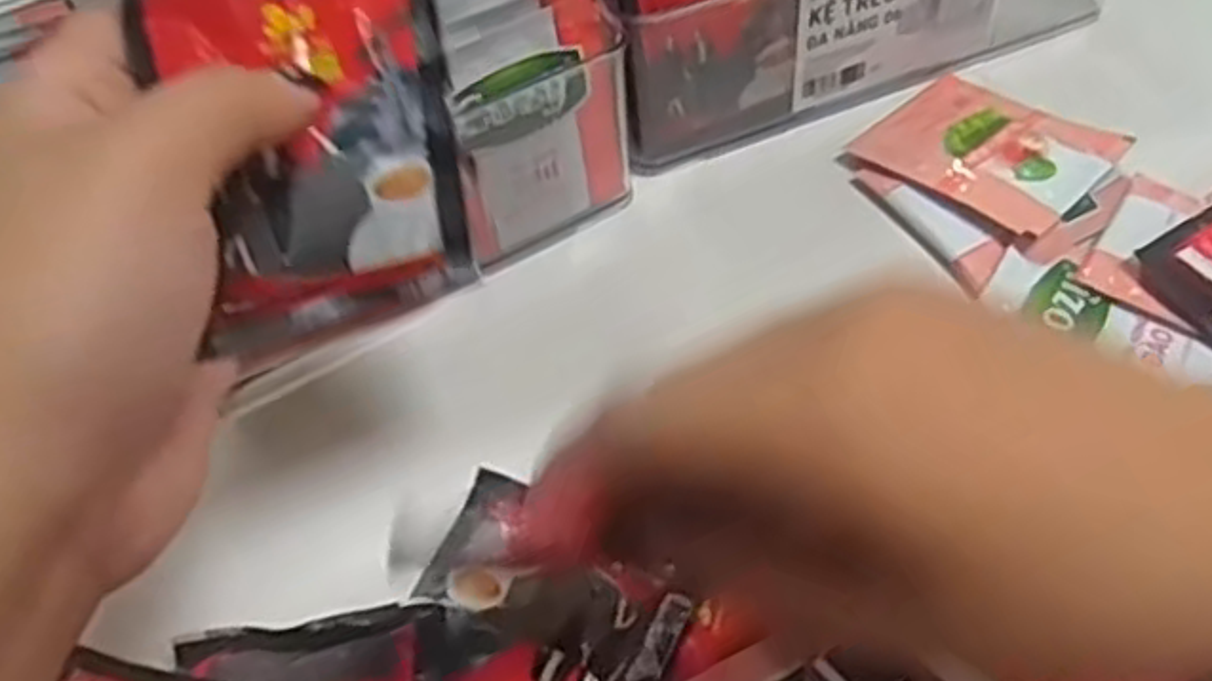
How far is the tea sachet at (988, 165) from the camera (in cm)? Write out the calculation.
Opposite edges: (845, 154), (1132, 138)
Physical span ≈ 9.8 cm
Span in pixels = √((1132 − 845)² + (154 − 138)²) = 287 px
Focal length ≈ 1080 px
Depth = focal length × physical span ÷ span in pixels = 1080 × 9.8 ÷ 287 = 36.9 cm
